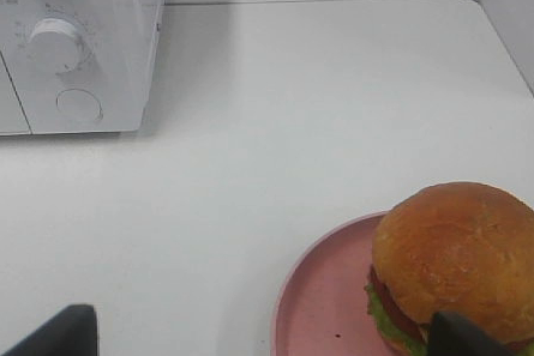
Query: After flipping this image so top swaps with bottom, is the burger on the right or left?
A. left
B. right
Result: B. right
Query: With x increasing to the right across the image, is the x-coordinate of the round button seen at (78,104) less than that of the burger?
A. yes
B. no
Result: A. yes
